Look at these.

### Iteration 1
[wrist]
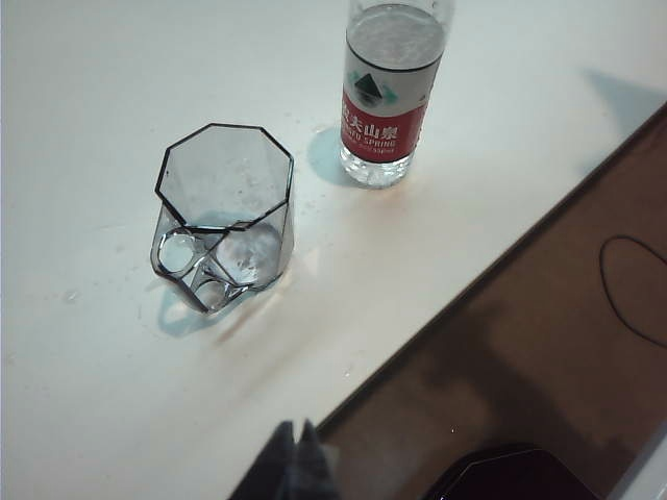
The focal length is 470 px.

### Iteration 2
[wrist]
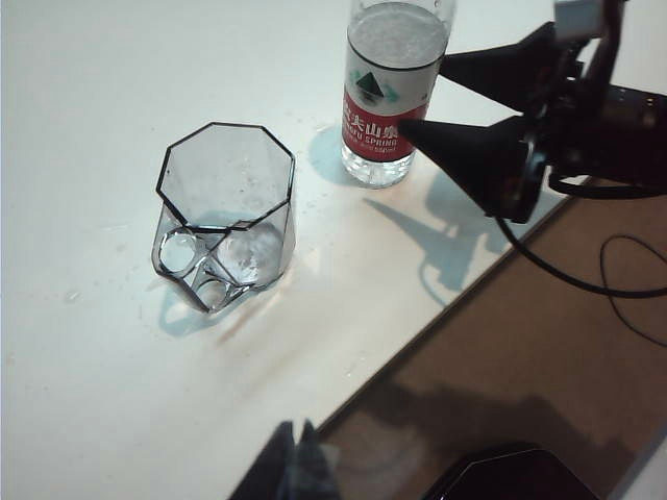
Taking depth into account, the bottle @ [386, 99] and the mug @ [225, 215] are 0.155 m apart.
